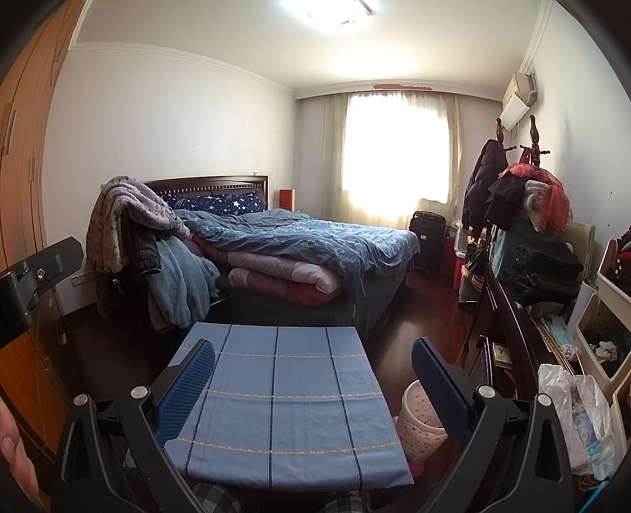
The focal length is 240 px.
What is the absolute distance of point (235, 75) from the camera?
2.233 metres

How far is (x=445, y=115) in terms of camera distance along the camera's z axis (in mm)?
2346

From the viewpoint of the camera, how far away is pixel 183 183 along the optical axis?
7.046 ft

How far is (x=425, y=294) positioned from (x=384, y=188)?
1614mm

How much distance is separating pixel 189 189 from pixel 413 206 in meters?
2.747

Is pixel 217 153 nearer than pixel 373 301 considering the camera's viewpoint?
No

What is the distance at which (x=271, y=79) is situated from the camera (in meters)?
2.716

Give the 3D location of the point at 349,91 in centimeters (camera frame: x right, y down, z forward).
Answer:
(54.5, -262.8, 280.3)

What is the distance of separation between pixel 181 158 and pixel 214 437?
2.572m

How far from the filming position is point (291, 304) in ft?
3.191

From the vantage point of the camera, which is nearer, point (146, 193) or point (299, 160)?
point (146, 193)

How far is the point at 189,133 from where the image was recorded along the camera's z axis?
2064 mm

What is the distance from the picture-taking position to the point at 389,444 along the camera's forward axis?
0.384 metres

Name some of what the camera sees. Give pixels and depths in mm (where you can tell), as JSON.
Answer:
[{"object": "pink waste bin", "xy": [417, 424], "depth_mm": 503}, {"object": "dark dresser", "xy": [508, 327], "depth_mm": 659}, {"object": "white plastic bag", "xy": [575, 418]}]

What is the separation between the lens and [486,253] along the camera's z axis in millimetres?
1528

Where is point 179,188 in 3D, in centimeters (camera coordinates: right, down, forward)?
(-136.4, -85.0, 210.7)

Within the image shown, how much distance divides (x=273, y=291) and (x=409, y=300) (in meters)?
1.562

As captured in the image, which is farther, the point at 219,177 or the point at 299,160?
the point at 299,160
